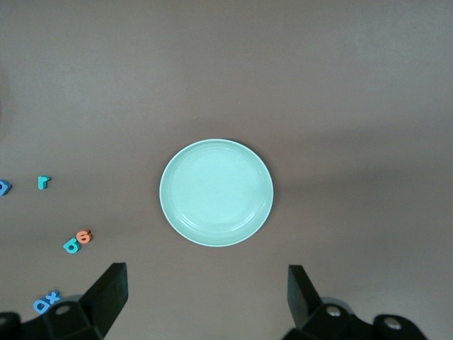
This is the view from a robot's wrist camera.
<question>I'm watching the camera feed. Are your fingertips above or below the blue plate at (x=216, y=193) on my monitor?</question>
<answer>Below.</answer>
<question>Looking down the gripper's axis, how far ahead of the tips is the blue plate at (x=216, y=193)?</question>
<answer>Roughly 336 millimeters.</answer>
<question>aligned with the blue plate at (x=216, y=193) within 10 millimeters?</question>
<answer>No</answer>
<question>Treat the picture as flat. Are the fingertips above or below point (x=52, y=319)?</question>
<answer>Above.</answer>
